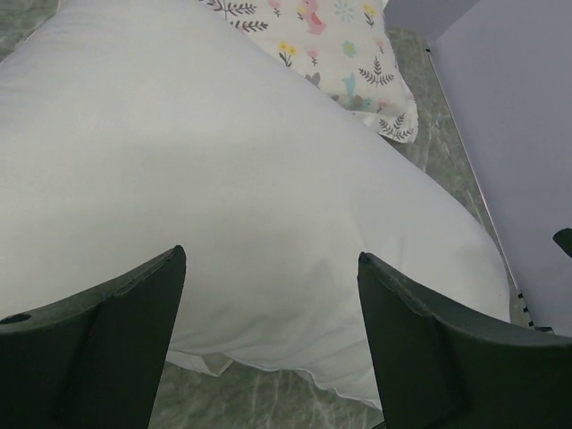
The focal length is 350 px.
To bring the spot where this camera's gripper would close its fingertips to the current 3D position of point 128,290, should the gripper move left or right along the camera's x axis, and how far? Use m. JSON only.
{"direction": "left", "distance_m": 0.038}

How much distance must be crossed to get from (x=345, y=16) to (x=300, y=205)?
1.404ft

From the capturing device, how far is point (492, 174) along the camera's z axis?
0.776m

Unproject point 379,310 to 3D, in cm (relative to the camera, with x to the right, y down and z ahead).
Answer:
(3.1, 3.1, 11.6)

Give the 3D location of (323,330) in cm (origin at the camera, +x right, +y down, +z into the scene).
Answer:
(2.9, 8.2, 25.4)

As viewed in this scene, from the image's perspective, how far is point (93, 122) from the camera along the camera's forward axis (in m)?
0.196

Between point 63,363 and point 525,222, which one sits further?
point 525,222

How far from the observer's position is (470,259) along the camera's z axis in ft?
1.122

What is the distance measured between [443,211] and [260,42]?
306 millimetres

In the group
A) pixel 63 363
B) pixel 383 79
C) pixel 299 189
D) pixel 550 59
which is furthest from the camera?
pixel 550 59

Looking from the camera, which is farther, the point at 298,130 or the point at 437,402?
the point at 298,130

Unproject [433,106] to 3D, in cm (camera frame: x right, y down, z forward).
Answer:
(32.9, -24.3, 76.6)

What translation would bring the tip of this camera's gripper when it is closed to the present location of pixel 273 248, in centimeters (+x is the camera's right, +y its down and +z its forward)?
(-0.2, 0.3, 7.7)

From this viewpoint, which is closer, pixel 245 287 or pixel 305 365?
pixel 245 287

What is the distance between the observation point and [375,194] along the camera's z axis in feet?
0.930

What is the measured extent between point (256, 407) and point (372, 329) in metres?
0.342

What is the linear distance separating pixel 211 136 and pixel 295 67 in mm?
301

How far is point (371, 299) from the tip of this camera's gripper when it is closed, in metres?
0.045

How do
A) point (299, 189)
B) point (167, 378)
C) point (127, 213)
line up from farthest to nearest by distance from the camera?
point (167, 378) > point (299, 189) > point (127, 213)

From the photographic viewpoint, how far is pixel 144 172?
7.87 inches

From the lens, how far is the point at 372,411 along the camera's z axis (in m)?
0.477

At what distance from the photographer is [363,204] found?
0.890 feet

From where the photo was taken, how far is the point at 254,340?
24.6cm

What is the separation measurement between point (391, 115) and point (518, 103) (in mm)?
329

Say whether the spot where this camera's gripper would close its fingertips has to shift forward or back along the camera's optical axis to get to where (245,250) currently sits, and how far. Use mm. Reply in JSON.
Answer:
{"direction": "forward", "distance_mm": 70}

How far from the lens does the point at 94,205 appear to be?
18.6cm

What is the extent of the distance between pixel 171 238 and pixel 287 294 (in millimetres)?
85
